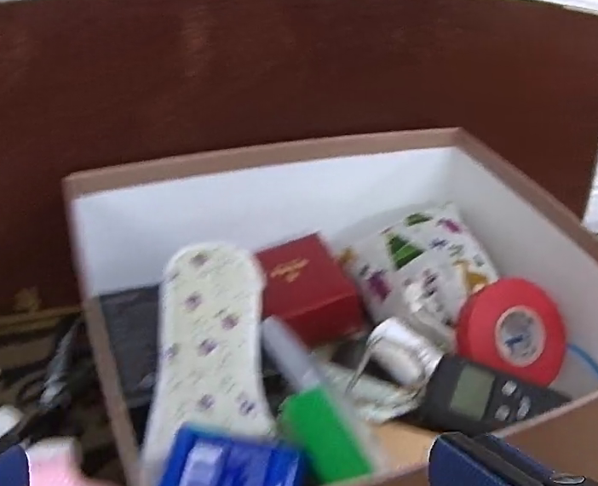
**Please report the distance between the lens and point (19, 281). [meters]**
0.42 m

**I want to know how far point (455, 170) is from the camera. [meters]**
0.50 m

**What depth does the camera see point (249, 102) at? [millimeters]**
433 mm

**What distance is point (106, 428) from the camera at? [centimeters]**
37 cm

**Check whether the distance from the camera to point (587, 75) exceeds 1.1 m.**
nope

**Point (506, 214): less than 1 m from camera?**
yep

